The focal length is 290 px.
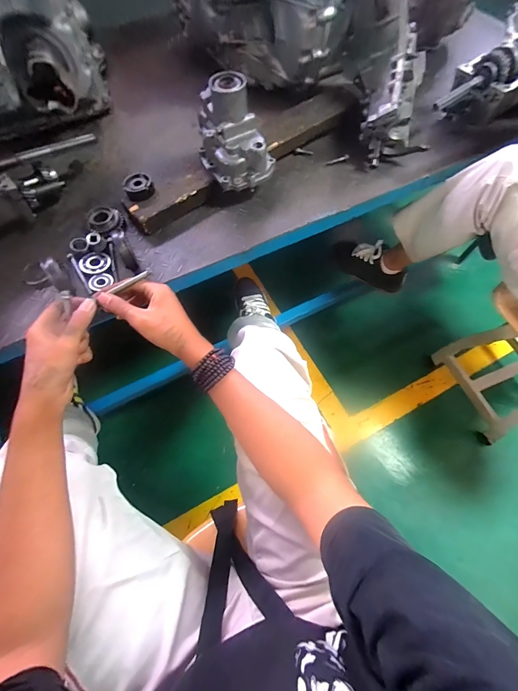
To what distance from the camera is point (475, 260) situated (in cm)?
135.3

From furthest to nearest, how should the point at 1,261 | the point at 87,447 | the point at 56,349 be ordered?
1. the point at 1,261
2. the point at 87,447
3. the point at 56,349

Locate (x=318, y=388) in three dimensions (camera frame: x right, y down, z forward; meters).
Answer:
(0.239, 0.174, 1.181)

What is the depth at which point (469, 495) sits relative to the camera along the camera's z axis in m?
1.06

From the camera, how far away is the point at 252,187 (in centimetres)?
61.1

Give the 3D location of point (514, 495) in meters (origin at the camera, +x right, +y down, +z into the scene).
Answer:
(0.918, 0.537, 1.059)

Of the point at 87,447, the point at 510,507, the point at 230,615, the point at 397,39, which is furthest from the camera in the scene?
the point at 510,507

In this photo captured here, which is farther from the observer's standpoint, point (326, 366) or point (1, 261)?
point (326, 366)

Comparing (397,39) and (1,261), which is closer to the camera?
(397,39)

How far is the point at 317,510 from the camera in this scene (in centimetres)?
35.5

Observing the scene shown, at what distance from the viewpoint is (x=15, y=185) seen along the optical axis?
59.2cm

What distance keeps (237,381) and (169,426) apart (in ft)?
2.72

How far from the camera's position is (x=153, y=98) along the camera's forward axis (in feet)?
3.17

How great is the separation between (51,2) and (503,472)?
1.80 m

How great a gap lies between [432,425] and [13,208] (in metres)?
1.43

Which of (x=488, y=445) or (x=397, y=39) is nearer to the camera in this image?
(x=397, y=39)

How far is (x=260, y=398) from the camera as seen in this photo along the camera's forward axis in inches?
15.46

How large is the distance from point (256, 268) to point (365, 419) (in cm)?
72.6

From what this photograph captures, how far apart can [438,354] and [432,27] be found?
3.328 feet

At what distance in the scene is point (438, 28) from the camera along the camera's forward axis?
0.82 metres

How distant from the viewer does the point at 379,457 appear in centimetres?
104.7

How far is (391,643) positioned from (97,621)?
1.177 ft

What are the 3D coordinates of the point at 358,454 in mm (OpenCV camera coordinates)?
(361, 396, 1067)
